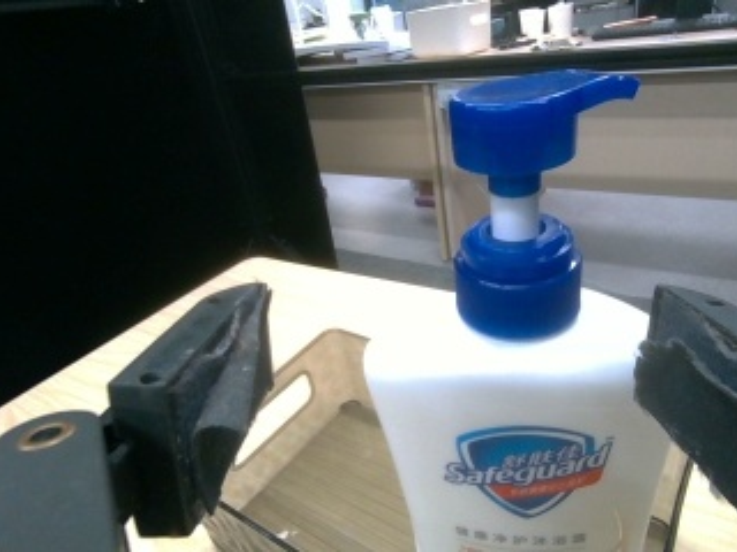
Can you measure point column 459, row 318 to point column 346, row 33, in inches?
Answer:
Around 79.5 in.
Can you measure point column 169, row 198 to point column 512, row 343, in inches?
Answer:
Around 56.8 in.
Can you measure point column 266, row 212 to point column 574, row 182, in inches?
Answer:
Around 37.3 in.
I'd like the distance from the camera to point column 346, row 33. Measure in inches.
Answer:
76.0 in or so.
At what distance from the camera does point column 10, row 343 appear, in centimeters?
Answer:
Roughly 120.8 cm from the viewpoint.
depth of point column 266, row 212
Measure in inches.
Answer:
Around 61.9 in.
